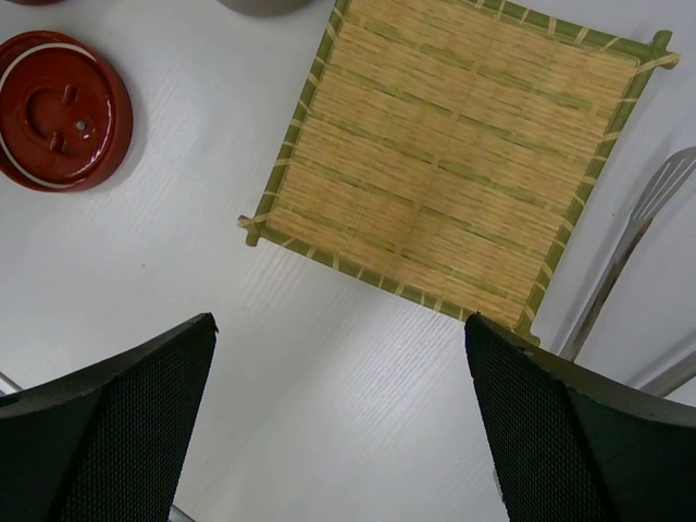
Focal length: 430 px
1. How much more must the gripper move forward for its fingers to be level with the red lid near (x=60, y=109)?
22.2cm.
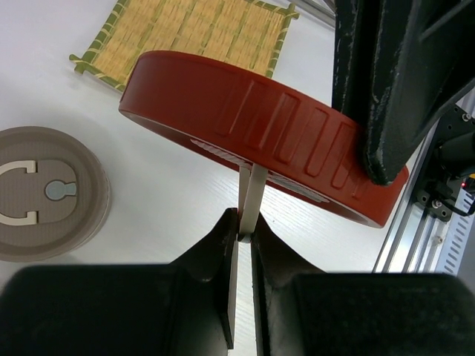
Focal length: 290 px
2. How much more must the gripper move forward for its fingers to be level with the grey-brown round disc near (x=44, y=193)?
6.4cm.
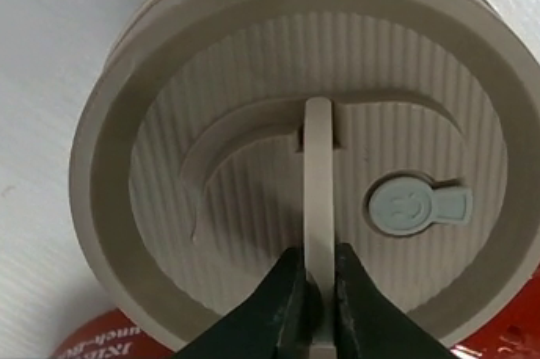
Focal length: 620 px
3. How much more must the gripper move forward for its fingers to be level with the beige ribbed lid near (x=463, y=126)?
1.8cm.
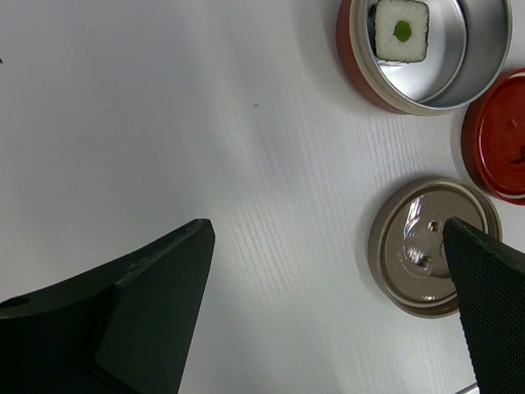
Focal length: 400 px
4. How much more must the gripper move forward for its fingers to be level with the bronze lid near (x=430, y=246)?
8.9cm.
